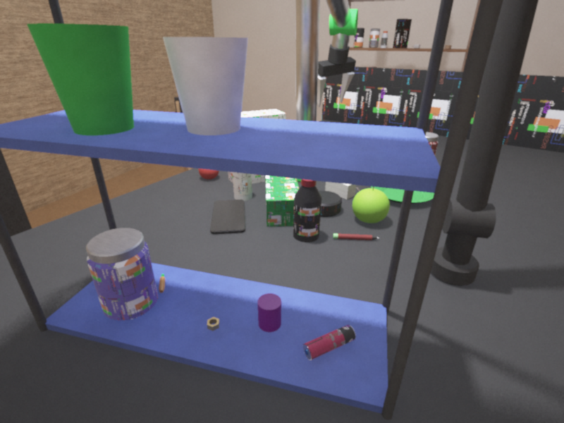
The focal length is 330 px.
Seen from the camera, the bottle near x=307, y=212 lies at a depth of 65.5 cm.
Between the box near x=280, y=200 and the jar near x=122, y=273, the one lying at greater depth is the box.
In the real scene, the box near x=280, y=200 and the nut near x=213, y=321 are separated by 31.8 cm, point to point.
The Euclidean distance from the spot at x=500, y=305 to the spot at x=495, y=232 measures 26.1 cm.
